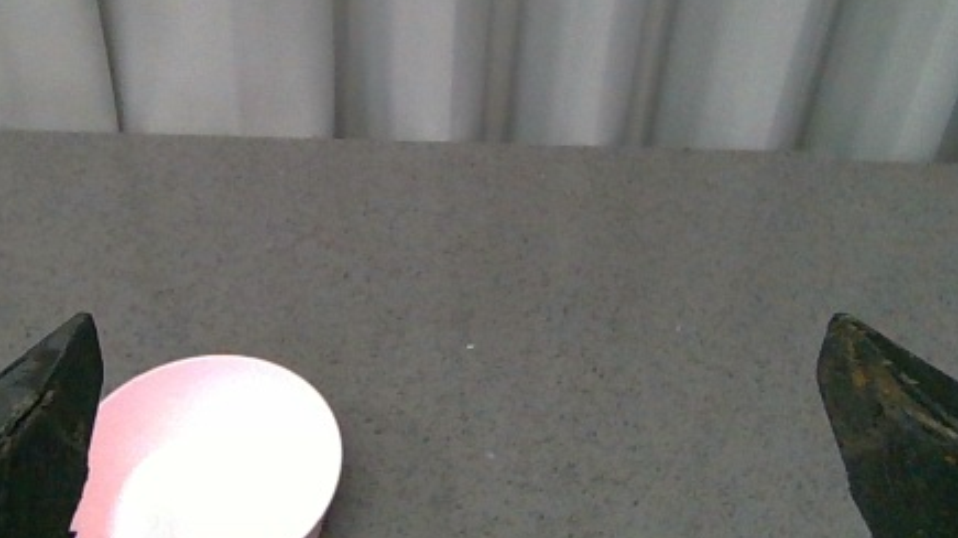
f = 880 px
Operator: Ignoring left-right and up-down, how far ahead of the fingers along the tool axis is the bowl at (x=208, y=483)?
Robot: Roughly 8.1 in.
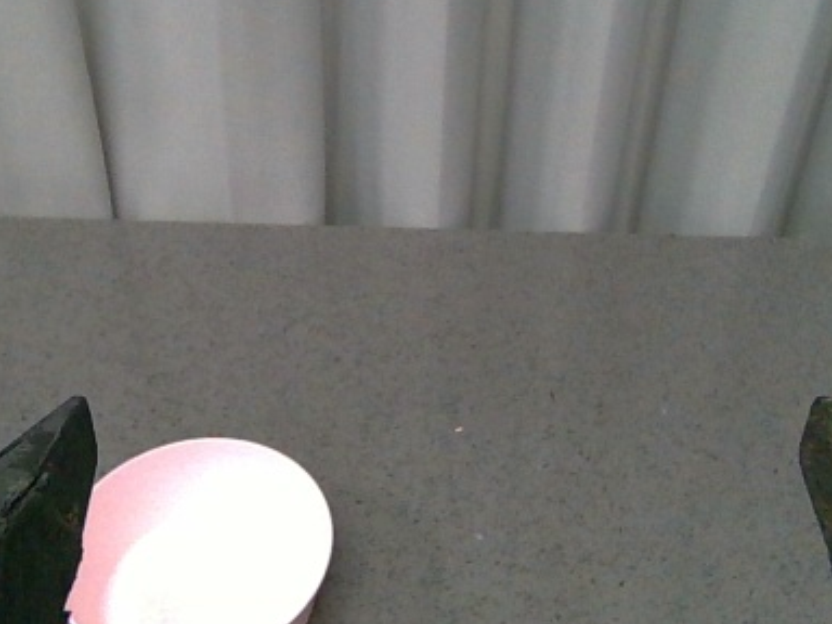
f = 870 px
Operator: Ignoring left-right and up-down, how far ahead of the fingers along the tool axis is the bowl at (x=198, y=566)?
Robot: Roughly 8.1 in.
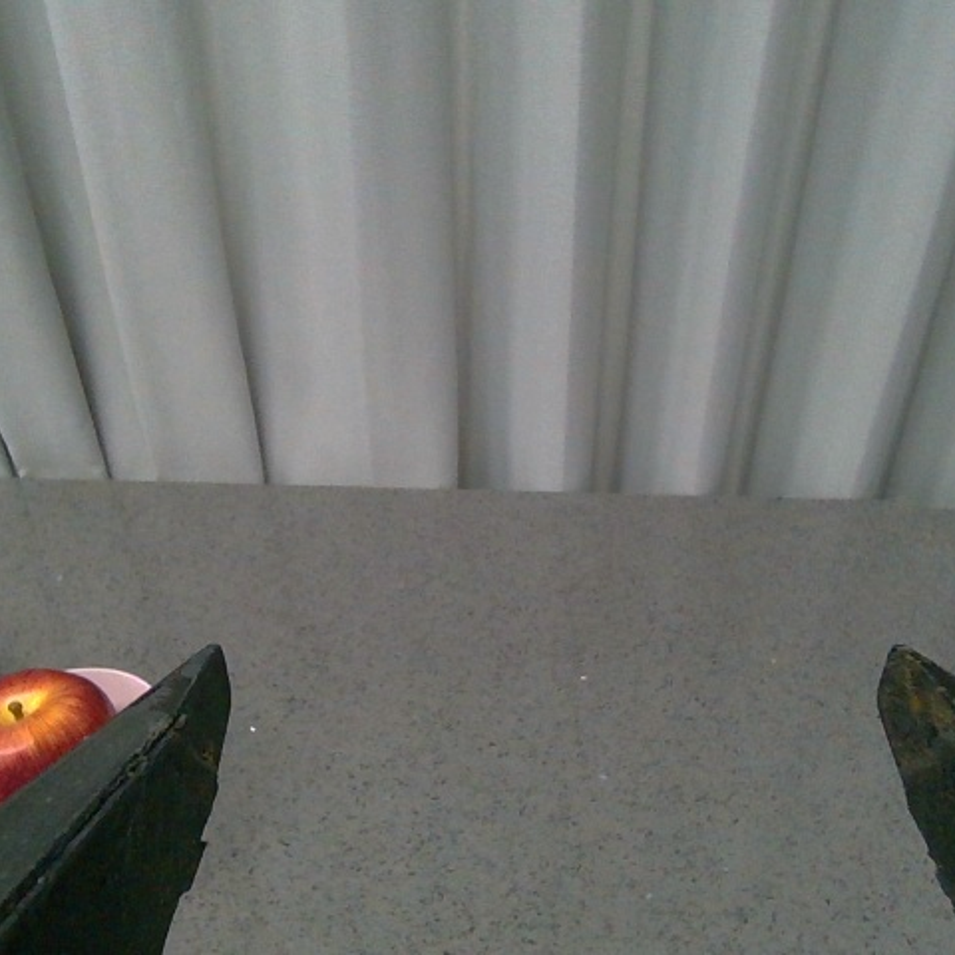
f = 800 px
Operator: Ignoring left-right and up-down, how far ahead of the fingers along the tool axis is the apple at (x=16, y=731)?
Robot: Roughly 6.8 in.
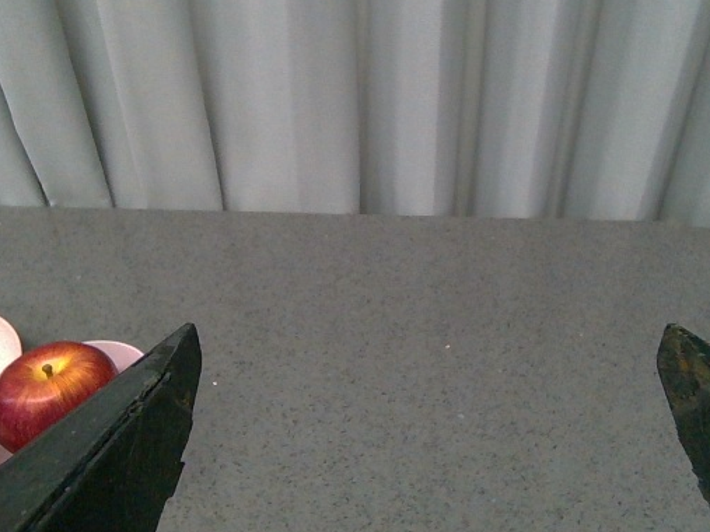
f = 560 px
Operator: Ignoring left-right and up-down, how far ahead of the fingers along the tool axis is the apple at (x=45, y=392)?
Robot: Roughly 6.6 in.
